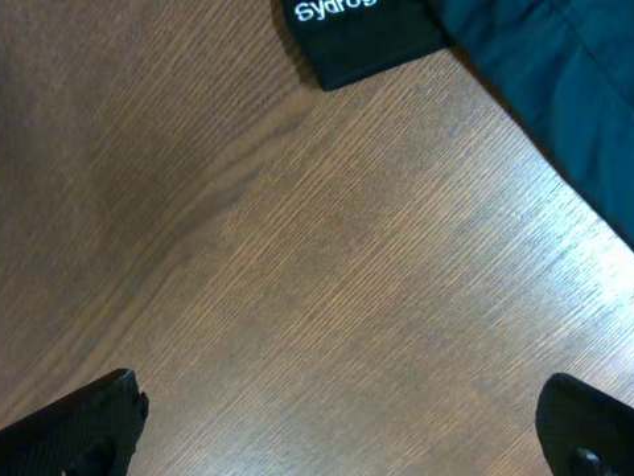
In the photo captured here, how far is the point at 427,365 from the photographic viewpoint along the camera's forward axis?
247 millimetres

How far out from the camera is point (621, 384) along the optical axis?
0.800ft

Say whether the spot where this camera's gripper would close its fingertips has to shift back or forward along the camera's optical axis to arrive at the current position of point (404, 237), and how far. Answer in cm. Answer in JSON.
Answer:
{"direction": "forward", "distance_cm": 13.6}

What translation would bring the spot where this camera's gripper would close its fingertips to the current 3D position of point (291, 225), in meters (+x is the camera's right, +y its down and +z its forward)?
(-0.018, -0.041, 0.138)

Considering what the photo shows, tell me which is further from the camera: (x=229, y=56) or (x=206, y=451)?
(x=206, y=451)

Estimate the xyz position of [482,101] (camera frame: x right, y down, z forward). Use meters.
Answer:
(0.084, -0.069, 0.213)

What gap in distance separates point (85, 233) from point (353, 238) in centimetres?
14.7

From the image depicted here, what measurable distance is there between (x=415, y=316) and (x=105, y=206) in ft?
0.593

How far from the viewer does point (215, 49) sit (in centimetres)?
21.5

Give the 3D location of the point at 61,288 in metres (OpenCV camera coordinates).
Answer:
(-0.144, 0.029, 0.249)

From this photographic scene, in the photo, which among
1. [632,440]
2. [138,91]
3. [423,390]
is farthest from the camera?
[423,390]

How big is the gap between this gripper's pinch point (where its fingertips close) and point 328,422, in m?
0.181

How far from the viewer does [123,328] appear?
0.828 ft

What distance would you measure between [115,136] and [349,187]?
0.125 meters

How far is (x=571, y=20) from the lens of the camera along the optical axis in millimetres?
199

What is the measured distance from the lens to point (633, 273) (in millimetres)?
228

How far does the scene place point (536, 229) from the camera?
0.226m

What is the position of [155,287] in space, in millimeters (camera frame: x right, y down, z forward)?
(-90, 28, 245)

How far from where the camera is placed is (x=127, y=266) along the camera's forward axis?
0.799ft

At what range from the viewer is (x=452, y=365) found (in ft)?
0.808

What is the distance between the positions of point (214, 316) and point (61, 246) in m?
0.092

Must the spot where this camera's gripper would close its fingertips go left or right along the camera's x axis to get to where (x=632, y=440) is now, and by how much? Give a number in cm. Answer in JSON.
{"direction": "right", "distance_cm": 4.5}

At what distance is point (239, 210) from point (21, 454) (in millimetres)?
176

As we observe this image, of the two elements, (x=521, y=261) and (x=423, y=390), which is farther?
(x=423, y=390)

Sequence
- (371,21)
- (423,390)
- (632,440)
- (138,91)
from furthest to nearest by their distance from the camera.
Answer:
(423,390), (138,91), (371,21), (632,440)

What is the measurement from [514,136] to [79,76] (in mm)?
224
